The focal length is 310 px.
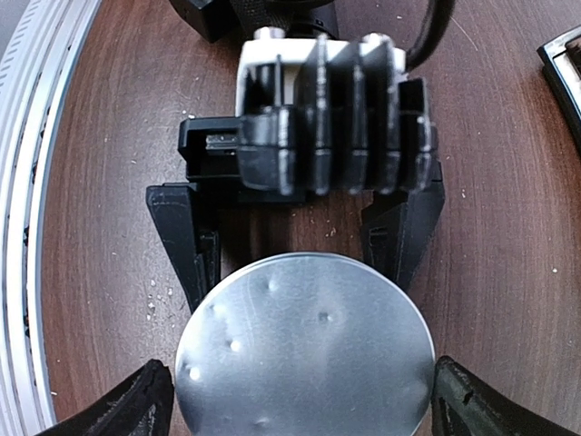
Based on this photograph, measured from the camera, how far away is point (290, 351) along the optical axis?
0.276 ft

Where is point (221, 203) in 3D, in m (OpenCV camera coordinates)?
(-0.042, -0.007, 0.171)

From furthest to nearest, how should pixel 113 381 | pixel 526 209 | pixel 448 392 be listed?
pixel 526 209
pixel 113 381
pixel 448 392

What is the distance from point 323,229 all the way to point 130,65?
7.86 inches

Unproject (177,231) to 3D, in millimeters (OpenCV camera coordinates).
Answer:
(-46, 6, 115)

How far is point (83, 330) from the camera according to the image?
0.174 metres

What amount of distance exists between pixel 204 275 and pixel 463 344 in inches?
7.00

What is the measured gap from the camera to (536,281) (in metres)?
0.188

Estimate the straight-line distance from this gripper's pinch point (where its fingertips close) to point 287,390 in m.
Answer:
0.011

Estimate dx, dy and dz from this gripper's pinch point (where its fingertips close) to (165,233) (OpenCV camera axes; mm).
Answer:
(-53, -47, 23)

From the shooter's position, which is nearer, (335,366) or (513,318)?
(335,366)

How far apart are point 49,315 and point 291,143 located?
24.4 centimetres

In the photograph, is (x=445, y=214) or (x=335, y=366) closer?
(x=335, y=366)

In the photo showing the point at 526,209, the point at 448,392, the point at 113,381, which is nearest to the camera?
the point at 448,392

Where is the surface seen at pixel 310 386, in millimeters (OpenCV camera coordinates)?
(5, 51, 82)

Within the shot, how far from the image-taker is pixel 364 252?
0.560ft

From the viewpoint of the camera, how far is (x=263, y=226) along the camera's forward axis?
0.189 meters

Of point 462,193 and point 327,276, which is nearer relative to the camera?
point 327,276

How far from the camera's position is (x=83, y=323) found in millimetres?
175

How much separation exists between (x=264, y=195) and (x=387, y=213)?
0.064 m

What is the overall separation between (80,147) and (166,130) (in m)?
0.076

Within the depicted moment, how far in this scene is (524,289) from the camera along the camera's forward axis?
187mm

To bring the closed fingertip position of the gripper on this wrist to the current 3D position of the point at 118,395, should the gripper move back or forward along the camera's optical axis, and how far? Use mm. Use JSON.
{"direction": "back", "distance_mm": 27}

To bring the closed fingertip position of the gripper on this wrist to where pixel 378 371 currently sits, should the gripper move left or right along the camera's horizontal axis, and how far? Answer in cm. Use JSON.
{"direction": "right", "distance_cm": 2.4}

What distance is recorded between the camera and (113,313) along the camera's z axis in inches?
6.98

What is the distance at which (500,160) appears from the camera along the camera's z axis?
20.0cm
